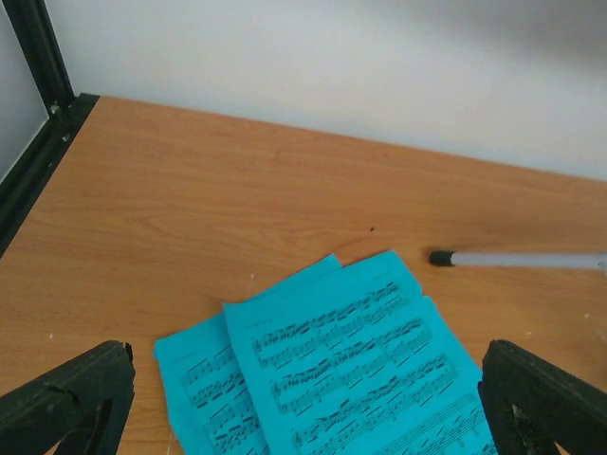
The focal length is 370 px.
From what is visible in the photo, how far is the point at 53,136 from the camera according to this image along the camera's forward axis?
0.47m

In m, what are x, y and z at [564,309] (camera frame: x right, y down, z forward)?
(0.304, 0.093, 0.422)

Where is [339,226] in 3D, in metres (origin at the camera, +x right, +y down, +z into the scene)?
(0.045, -0.003, 0.431)

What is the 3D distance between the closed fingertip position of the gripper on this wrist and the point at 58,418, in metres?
0.05

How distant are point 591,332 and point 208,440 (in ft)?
1.37

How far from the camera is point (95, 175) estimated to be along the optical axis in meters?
0.41

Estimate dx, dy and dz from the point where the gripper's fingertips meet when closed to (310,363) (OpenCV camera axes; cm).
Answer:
(0.8, 8.3, 22.8)

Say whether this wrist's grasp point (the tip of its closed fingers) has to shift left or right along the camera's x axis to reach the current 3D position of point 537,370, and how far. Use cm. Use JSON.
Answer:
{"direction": "right", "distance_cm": 4.6}

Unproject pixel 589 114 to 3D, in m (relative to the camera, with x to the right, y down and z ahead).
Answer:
(0.409, -0.162, 0.519)

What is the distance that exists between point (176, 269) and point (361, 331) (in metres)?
0.19

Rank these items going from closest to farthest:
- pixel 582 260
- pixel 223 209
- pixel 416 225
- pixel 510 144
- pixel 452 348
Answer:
1. pixel 582 260
2. pixel 452 348
3. pixel 223 209
4. pixel 416 225
5. pixel 510 144

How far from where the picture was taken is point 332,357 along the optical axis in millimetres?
331

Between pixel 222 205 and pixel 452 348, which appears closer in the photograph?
pixel 452 348

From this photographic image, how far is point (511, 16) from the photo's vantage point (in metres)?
0.42

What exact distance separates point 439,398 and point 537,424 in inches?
11.40

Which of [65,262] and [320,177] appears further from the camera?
[320,177]

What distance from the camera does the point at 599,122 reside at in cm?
53.0

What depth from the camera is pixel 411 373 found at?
0.34 meters

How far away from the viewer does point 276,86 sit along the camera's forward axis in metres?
0.49

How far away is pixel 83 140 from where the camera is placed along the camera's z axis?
1.427 ft

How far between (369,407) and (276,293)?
0.425 feet

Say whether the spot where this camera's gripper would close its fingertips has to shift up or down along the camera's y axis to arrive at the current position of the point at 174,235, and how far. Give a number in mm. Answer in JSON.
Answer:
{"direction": "up", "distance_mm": 28}

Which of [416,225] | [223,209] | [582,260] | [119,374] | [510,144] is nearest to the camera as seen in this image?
[119,374]

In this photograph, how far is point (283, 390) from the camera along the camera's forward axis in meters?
0.30

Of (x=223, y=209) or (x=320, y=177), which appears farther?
(x=320, y=177)

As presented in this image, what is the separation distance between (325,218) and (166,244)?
178mm

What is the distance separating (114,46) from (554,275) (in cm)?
61.4
